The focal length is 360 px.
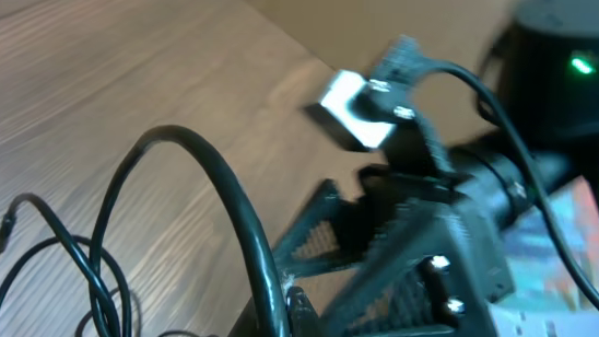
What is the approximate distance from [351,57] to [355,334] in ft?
2.54

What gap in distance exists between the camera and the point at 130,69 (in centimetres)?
57.0

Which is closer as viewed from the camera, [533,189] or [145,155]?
[533,189]

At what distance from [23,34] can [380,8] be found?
0.64 m

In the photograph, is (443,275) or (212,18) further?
(212,18)

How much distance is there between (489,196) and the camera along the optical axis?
191mm

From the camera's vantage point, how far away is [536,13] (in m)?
0.18

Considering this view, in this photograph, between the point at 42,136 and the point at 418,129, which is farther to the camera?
the point at 42,136

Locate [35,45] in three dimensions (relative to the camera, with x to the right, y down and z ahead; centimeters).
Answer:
(-38.7, -18.0, 50.2)

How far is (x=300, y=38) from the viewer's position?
0.86m

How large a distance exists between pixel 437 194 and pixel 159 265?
38.0 centimetres

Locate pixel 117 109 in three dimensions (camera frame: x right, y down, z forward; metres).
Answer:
(-0.272, -0.087, 0.518)

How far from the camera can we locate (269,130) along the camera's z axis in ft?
2.17

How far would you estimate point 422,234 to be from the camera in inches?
5.64

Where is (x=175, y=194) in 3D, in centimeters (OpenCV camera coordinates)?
(-17.7, 3.7, 49.8)

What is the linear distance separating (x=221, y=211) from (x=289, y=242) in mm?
313

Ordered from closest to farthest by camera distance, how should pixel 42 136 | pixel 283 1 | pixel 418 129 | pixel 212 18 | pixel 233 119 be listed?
pixel 418 129
pixel 42 136
pixel 233 119
pixel 212 18
pixel 283 1

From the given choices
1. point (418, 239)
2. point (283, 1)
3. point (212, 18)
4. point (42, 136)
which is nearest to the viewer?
point (418, 239)

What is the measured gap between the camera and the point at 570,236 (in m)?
0.96

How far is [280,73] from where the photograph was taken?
766 mm

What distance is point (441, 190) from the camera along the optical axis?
0.541 feet

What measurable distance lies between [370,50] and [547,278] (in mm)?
876
